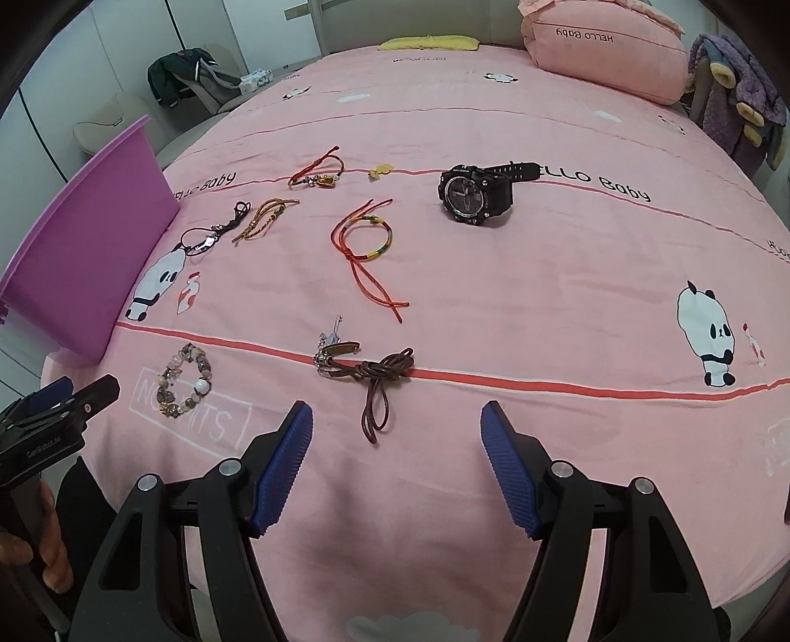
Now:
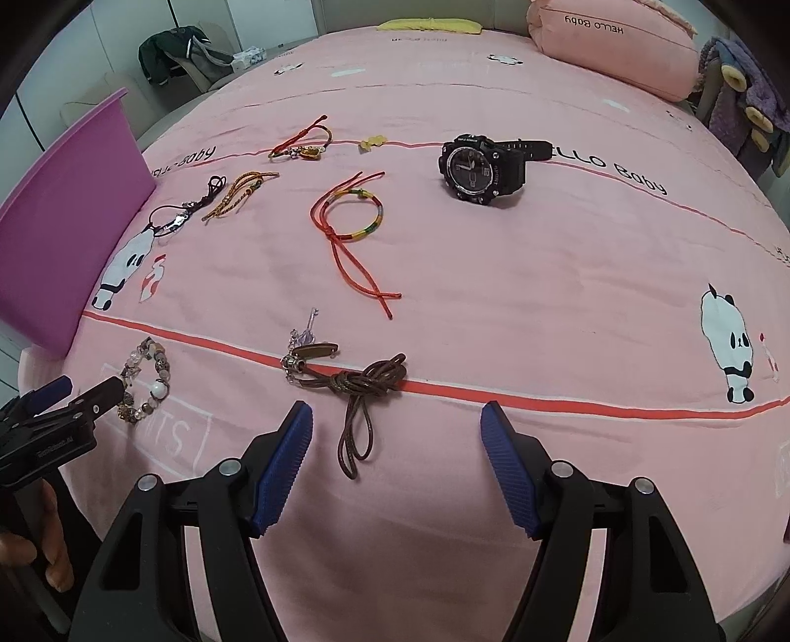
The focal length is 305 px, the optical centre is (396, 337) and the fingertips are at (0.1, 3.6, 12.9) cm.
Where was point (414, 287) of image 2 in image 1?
[420, 296]
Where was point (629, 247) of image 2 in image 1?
[608, 254]
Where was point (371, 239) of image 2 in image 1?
[383, 258]
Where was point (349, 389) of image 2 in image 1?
[369, 374]
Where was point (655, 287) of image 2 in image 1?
[632, 287]
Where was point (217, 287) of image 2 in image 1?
[251, 300]
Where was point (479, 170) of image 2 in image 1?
[472, 196]
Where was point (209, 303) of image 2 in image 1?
[246, 313]
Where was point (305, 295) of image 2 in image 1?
[330, 305]
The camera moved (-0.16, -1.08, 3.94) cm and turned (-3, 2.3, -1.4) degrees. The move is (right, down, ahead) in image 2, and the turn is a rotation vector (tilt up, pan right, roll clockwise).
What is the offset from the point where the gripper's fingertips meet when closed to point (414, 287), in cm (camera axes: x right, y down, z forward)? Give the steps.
Same point in image 1: (420, 296)
Lens distortion: small
Corrected for the turn = (420, 296) rotated by (3, -2.3, 1.4) degrees = (409, 280)
Parallax in y = 280 − 287 = -7 px, too small to triangulate
Depth ≈ 17.0 cm
Right of the camera = (x − centre x) × depth ÷ focal length = (414 − 396) × 17.0 ÷ 305 = 1.0 cm
Down from the camera = (y − centre y) × depth ÷ focal length = (287 − 337) × 17.0 ÷ 305 = -2.8 cm
From the fingertips = (right, down, depth) − fingertips = (1.0, -2.8, 17.0) − (0.1, 3.6, 12.9) = (0.9, -6.4, 4.1) cm
Between the fingers? no
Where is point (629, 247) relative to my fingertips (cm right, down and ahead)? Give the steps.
Same point in image 1: (608, 254)
Lens distortion: too large to triangulate
Depth ≈ 17.8 cm
Right of the camera ≈ 18.1 cm
Down from the camera ≈ -7.0 cm
From the fingertips = (right, down, depth) − fingertips = (18.1, -7.0, 17.8) − (0.1, 3.6, 12.9) = (18.0, -10.6, 4.9) cm
Between the fingers? no
